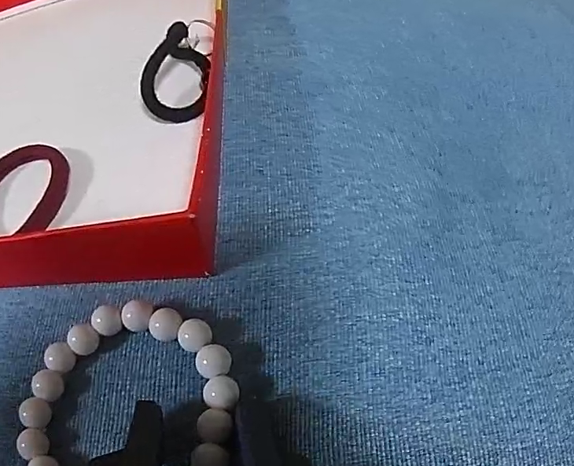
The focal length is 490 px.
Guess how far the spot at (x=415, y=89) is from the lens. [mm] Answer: Approximately 211mm.
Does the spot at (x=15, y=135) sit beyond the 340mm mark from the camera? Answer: No.
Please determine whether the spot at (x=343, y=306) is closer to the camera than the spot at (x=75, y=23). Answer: Yes.
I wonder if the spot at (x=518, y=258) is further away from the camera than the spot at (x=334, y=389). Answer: Yes.
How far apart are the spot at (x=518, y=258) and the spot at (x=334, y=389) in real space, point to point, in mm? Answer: Approximately 79mm.
